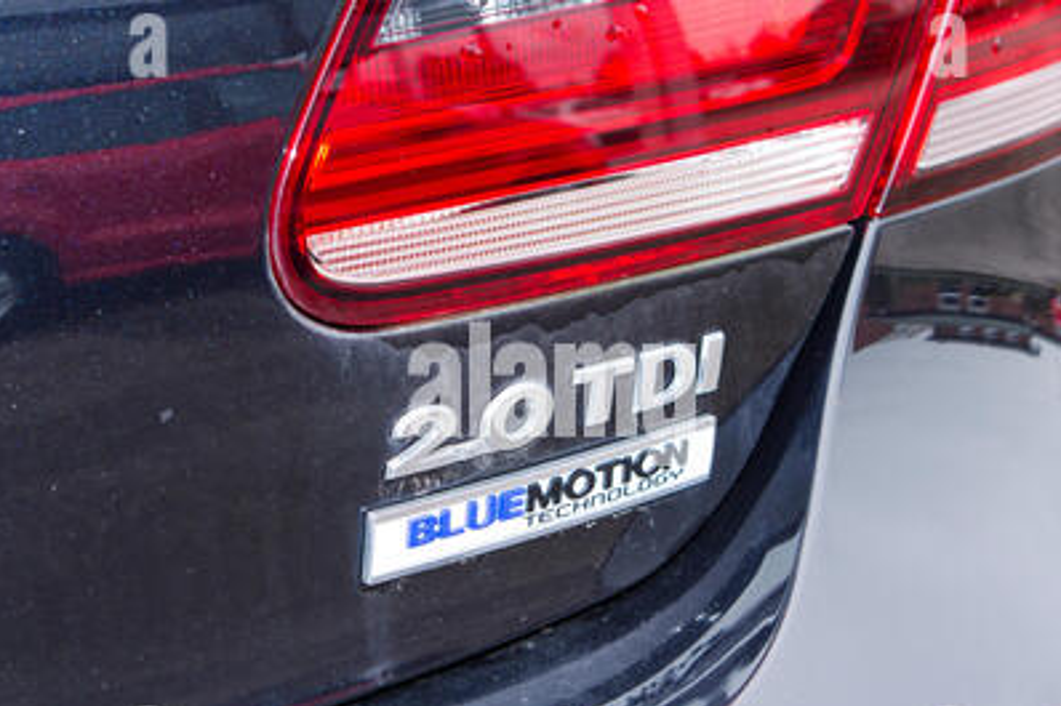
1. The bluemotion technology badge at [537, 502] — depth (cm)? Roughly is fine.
Estimated at 69 centimeters.
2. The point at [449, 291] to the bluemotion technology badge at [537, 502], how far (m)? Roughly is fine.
Around 0.08 meters.
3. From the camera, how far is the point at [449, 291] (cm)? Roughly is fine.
Depth: 65 centimeters.
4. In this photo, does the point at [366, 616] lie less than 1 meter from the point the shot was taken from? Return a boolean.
true
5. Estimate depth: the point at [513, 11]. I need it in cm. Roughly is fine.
About 63 centimeters from the camera.
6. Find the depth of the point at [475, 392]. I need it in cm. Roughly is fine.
I'd say 66 centimeters.
